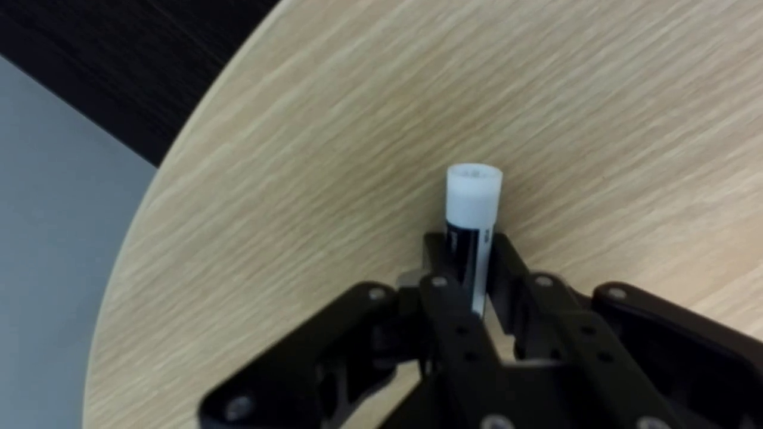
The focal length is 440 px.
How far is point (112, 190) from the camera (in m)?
0.677
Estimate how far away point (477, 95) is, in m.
0.149
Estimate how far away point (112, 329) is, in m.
0.186
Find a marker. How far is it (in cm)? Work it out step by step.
Pixel: (473, 195)
Edge pixels: (446, 235), (491, 241)
Size in pixels = √((491 − 446)² + (241 − 235)²) = 45 px
True size ≈ 1.6 cm
Depth = focal length × true size / size in pixels = 440 × 1.6 / 45 = 15.6 cm
